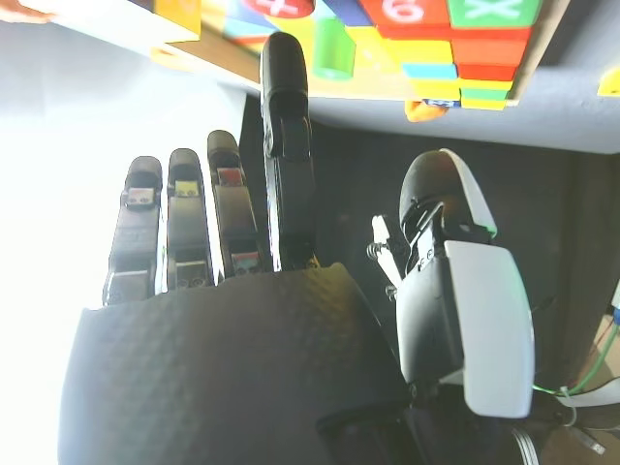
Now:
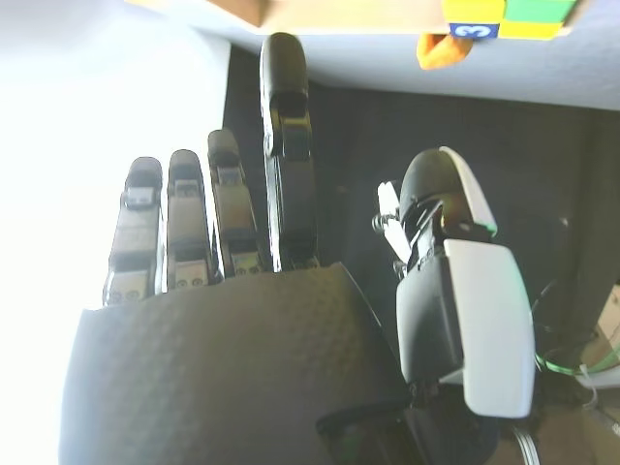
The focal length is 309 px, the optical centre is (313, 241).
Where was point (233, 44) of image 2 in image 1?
[248, 94]
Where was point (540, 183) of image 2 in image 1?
[528, 217]
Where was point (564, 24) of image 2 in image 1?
[511, 99]
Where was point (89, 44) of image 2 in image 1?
[128, 96]
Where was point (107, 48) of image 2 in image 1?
[142, 100]
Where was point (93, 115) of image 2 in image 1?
[126, 155]
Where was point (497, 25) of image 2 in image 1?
[458, 101]
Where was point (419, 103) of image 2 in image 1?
[415, 143]
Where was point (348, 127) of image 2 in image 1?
[349, 164]
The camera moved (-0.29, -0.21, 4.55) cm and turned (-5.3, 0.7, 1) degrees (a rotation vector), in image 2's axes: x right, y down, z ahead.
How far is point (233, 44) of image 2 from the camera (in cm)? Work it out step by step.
Match in image 1: (248, 94)
Lens distortion: too large to triangulate
Estimated depth ≈ 44.8 cm
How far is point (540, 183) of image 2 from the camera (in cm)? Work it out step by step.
Match in image 1: (528, 217)
Lens distortion: too large to triangulate
Estimated depth ≈ 63.4 cm
